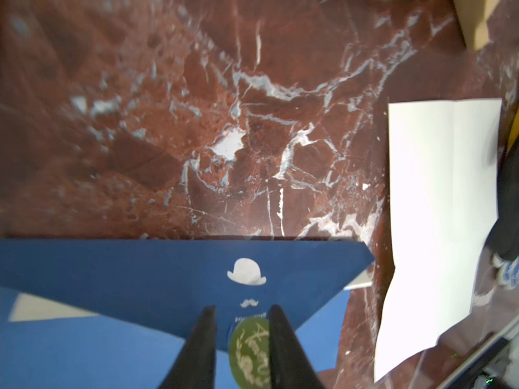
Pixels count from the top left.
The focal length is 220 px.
Forward distance along the gripper's pointing direction, fingertips to the paper seen at column 441, row 134? [cm] Round it. Answer: 14 cm.
Need to align with the navy envelope seen at column 171, row 266: what's my horizontal and vertical correction? [cm] Round it. Answer: 4 cm to the left, 1 cm up.
Distance and direction, both horizontal and vertical, from the gripper's aim to the paper seen at column 441, row 134? [cm] Round it. Answer: 18 cm to the right, 4 cm up.
State the distance between the gripper fingertips and the round green sticker seen at column 248, row 346. [cm] Round it. Answer: 1 cm.
